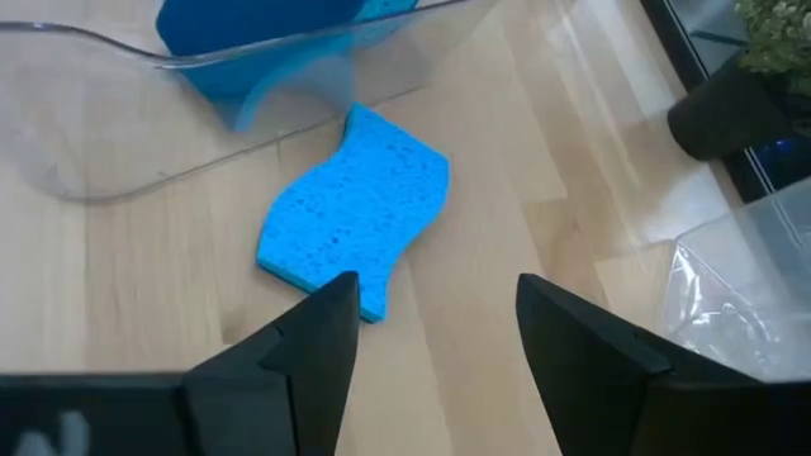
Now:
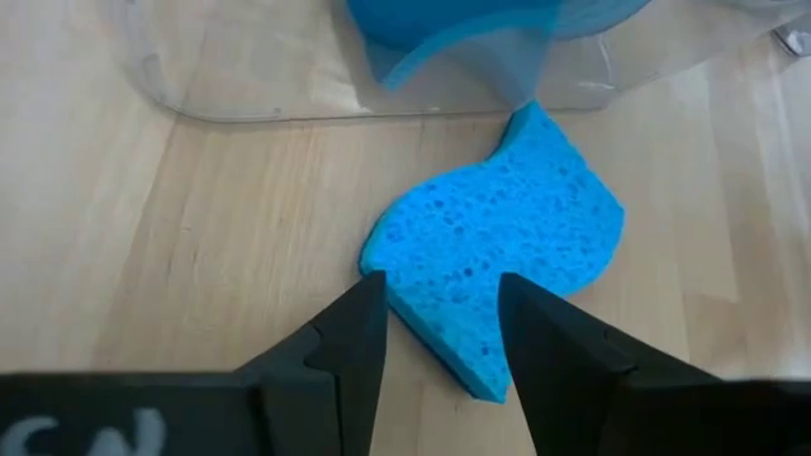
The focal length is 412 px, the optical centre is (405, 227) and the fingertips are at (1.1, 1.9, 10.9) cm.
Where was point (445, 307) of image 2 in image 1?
[324, 269]
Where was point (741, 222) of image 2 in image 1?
[556, 135]
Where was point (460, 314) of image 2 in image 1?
[337, 272]
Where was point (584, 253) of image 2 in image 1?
[423, 200]
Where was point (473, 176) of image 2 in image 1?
[321, 173]
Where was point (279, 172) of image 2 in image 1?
[177, 217]
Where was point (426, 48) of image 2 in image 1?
[256, 94]
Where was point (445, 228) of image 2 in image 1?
[309, 216]
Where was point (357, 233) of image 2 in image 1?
[250, 241]
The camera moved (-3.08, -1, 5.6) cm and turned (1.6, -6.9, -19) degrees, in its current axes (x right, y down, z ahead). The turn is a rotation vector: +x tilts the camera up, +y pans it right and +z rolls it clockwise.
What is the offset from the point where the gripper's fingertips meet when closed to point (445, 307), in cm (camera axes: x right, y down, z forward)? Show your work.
In image 1: (324, 269)
Lens distortion: small
Without the rotation = (324, 269) rotated by (-1.6, 6.9, 19) degrees = (363, 259)
Parallax in x = 363 - 445 = -82 px
Pixels from centre = 363 - 405 = -42 px
Depth = (focal length · move right - pixels from centre · move ahead) / parallax = (412 · (-3.08) - (-42) · 5.6) / (-82) = (-1268.96 - (-235.2)) / (-82) = -1033.76 / (-82) = 12.6 cm
Right of the camera = (x - centre x) · depth / focal length = (445 - 405) · 12.6 / 412 = 1.2 cm
Down from the camera = (y - centre y) · depth / focal length = (307 - 227) · 12.6 / 412 = 2.4 cm
Offset = (right, down, depth) - fingertips = (1.2, 2.4, 12.6) - (1.1, 1.9, 10.9) = (0.1, 0.5, 1.7) cm
Between the fingers? maybe
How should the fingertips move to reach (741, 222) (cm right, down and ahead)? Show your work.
In image 1: (556, 135)
Lens distortion: small
Without the rotation = (556, 135) rotated by (-1.6, 6.9, 19) degrees = (635, 207)
Parallax in x = 635 - 741 = -106 px
Pixels from centre = 635 - 405 = 230 px
Depth = (focal length · move right - pixels from centre · move ahead) / parallax = (412 · (-3.08) - 230 · 5.6) / (-106) = (-1268.96 - 1288) / (-106) = -2556.96 / (-106) = 24.1 cm
Right of the camera ≈ 19.9 cm
Down from the camera ≈ -0.3 cm
Offset = (right, down, depth) - fingertips = (19.9, -0.3, 24.1) - (1.1, 1.9, 10.9) = (18.8, -2.2, 13.2) cm
Between the fingers? no
